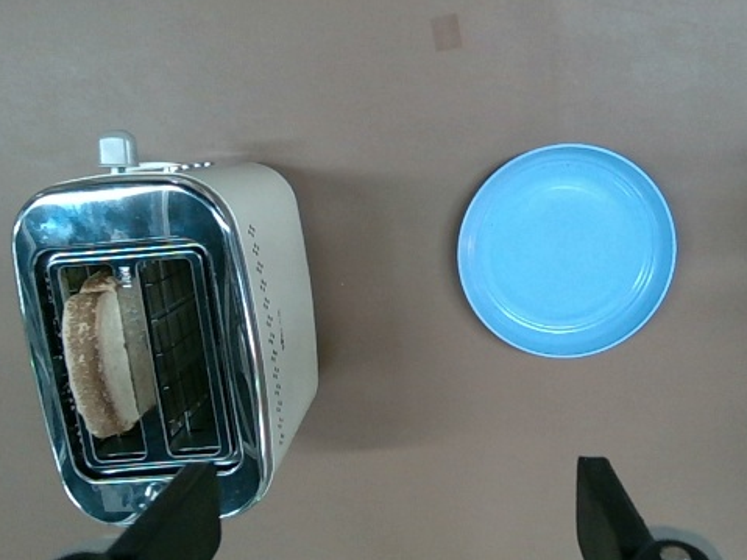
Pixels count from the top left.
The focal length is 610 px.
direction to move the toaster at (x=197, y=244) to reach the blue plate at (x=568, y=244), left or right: right
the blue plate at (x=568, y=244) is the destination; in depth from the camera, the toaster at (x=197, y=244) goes farther
